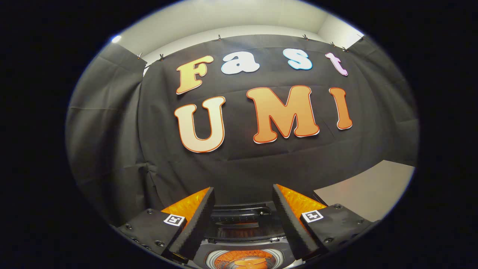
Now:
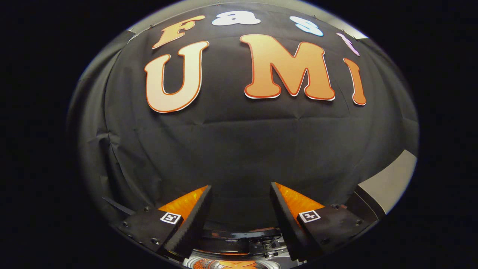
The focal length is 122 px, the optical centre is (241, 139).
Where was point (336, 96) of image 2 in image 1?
[320, 129]
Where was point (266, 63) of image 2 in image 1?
[266, 116]
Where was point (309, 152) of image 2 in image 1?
[302, 174]
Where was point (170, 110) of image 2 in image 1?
[202, 150]
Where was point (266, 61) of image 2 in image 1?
[266, 114]
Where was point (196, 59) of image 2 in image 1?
[218, 113]
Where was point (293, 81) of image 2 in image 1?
[285, 127]
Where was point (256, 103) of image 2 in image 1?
[261, 145]
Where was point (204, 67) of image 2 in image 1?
[224, 120]
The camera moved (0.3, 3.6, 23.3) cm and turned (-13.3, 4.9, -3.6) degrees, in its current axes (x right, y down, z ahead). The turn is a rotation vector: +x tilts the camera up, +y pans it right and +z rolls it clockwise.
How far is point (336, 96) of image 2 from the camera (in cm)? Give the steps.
Same point in image 1: (320, 129)
Lens distortion: too large to triangulate
Estimated depth ≈ 38.3 cm
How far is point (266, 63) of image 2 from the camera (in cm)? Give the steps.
Same point in image 1: (266, 116)
Lens distortion: too large to triangulate
Estimated depth ≈ 35.4 cm
